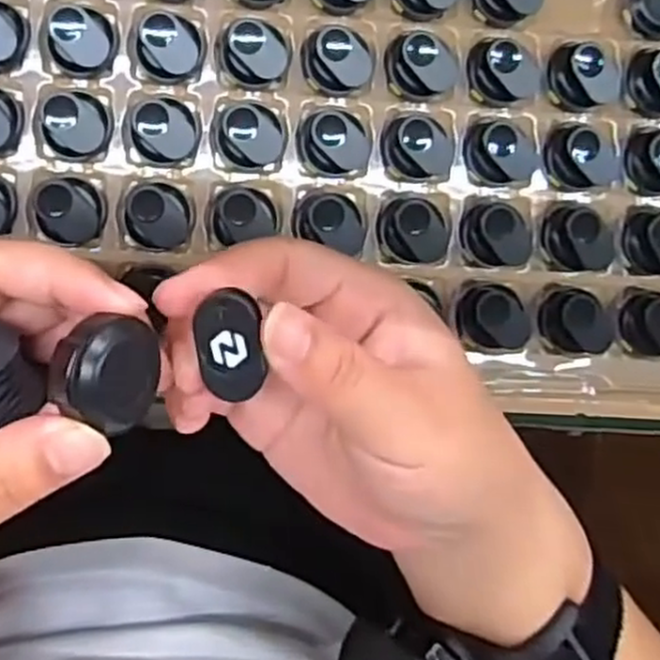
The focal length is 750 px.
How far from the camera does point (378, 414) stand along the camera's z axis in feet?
0.704

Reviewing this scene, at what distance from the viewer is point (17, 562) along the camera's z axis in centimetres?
36.7

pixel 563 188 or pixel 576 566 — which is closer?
pixel 576 566

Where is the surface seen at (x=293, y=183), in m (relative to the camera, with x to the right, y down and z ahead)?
(-0.017, -0.065, 0.318)

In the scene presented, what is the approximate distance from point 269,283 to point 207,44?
0.139m

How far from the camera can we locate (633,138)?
0.347 meters

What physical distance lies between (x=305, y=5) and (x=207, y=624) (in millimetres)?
273

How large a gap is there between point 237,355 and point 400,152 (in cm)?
15.4

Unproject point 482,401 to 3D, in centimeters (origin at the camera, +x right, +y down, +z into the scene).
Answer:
(4.6, 1.9, 25.1)

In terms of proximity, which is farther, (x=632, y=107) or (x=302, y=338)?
(x=632, y=107)

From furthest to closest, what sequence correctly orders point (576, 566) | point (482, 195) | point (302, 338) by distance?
point (482, 195) > point (576, 566) > point (302, 338)

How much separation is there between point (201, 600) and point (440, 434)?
0.185 meters

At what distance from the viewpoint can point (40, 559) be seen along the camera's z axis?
36.8 centimetres

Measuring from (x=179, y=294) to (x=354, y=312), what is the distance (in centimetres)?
5.7

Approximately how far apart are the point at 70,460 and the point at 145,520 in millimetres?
211

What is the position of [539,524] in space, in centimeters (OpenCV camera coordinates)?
(6.5, 5.8, 27.1)

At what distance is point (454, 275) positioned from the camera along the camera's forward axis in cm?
33.9

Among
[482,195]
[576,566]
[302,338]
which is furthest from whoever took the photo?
[482,195]

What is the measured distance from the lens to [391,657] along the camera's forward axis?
0.282m

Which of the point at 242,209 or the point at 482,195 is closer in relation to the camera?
the point at 242,209

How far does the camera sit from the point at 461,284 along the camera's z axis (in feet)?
1.143

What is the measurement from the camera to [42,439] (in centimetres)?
18.5

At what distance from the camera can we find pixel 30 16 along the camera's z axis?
0.281 m
